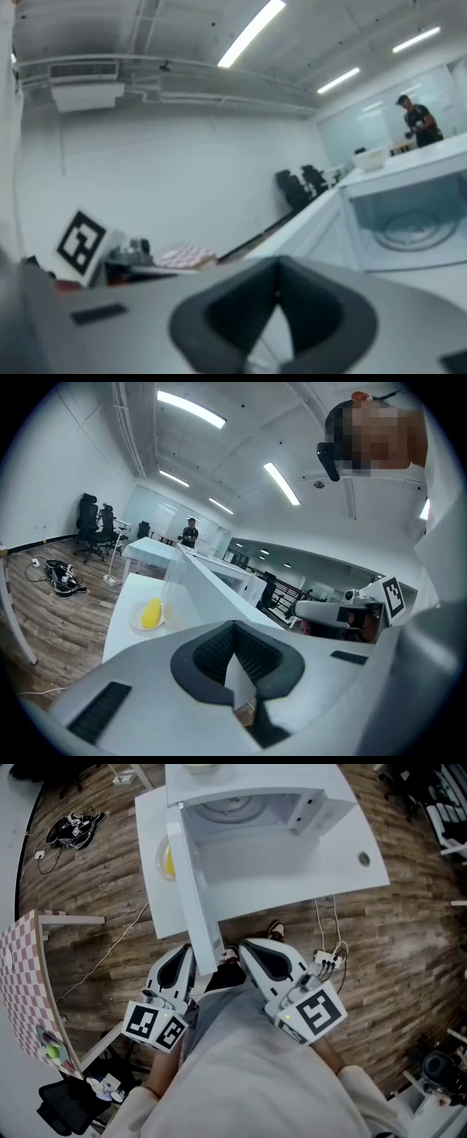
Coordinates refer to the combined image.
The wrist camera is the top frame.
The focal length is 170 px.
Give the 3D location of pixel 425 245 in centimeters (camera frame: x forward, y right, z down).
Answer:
(24.4, 44.0, 15.5)

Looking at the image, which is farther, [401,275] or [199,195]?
[199,195]

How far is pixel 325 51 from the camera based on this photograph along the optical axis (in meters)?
3.27

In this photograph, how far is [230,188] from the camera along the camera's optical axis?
3396 mm

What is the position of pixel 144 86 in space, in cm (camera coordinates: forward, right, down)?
(228.4, -136.5, -142.1)

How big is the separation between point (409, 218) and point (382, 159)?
268 millimetres

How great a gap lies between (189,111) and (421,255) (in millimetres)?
3730

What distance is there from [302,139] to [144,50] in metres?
4.44

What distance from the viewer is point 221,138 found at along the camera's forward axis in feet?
11.61

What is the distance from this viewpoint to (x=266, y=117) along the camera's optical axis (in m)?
4.30

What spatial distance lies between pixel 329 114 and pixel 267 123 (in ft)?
7.82

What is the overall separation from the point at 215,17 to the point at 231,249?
3949 mm

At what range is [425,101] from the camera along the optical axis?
2271 millimetres

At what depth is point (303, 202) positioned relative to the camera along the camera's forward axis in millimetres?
2914

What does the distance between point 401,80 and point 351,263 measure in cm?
550.8

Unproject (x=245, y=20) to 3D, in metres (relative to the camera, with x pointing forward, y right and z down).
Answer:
(2.180, 0.046, -2.778)

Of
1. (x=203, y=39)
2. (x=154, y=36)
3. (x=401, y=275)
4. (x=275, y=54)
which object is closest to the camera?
(x=401, y=275)

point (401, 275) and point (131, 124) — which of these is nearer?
point (401, 275)

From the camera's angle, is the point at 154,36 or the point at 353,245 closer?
the point at 353,245

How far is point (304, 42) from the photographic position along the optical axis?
2956mm

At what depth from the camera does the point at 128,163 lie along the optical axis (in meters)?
2.67

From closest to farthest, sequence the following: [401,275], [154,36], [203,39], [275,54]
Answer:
1. [401,275]
2. [154,36]
3. [203,39]
4. [275,54]

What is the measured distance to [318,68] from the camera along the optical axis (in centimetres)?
369.1
